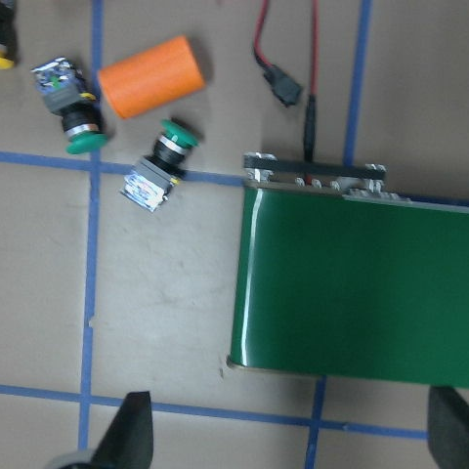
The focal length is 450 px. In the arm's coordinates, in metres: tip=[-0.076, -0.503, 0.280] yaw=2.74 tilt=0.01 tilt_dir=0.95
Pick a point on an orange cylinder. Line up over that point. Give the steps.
Orange cylinder: at (162, 73)
Spot straight below the gripper: (268, 273)
Offset right in the image ≈ -0.085 m
Offset up in the image ≈ 0.165 m
Image right, in the arm's axes = (cos(yaw), sin(yaw)) = (cos(2.74), sin(2.74)) = (-0.920, 0.391)
Image up, in the arm's axes = (-sin(yaw), cos(yaw)) = (-0.391, -0.920)
Move = offset right × image right + offset up × image up = -0.085 × (-0.920, 0.391) + 0.165 × (-0.391, -0.920) = (0.014, -0.185) m
New position = tip + move = (-0.076, -0.503) + (0.014, -0.185) = (-0.062, -0.688) m
Distance to move = √(0.014² + (-0.185)²) = 0.186 m
Lined up before the move (within 0.02 m)? 0.186 ≥ 0.02, so no
